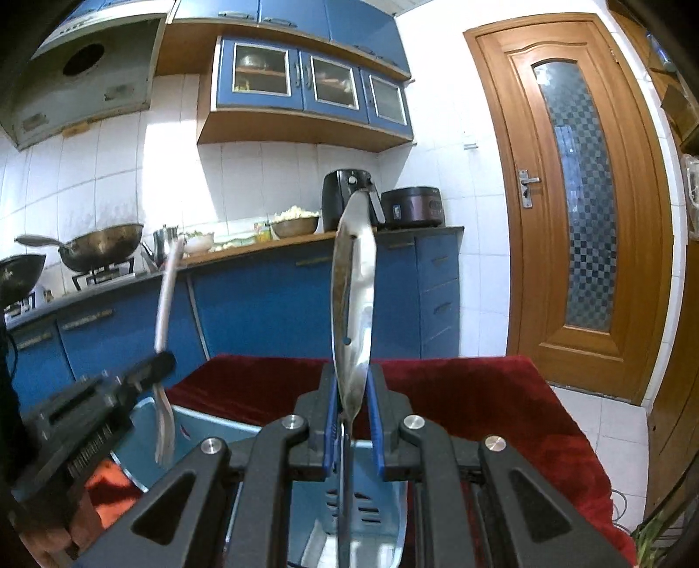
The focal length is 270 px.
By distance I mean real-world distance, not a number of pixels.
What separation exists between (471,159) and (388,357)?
1047mm

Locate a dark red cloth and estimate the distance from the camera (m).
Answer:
[472, 393], 0.288 m

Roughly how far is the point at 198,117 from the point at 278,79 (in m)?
0.385

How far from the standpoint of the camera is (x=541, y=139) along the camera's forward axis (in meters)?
0.802

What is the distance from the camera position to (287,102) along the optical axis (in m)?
0.800

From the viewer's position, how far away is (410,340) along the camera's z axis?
3.681 feet

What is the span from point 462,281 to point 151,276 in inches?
53.97

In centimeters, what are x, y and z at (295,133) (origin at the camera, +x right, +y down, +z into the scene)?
(-25.6, -78.9, 105.2)

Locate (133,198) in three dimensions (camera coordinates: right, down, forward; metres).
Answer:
(-0.864, -0.418, 0.743)

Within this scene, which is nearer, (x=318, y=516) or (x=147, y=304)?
(x=318, y=516)

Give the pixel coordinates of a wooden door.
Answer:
[577,197]

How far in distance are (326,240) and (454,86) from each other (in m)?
1.183

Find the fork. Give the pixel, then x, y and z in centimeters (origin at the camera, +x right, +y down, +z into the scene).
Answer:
(165, 306), at (-13.1, 0.2, 15.8)

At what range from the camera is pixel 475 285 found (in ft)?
4.280

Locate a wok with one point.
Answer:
(103, 247)

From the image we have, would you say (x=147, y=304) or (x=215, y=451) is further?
(x=147, y=304)

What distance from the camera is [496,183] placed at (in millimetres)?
1059

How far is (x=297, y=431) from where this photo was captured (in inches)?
2.93

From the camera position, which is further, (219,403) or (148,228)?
(148,228)

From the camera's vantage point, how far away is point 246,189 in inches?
41.83

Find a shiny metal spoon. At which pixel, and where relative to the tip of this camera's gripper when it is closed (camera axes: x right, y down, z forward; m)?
[353, 289], offset (0.000, -0.043, -0.006)

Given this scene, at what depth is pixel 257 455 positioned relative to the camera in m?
0.062
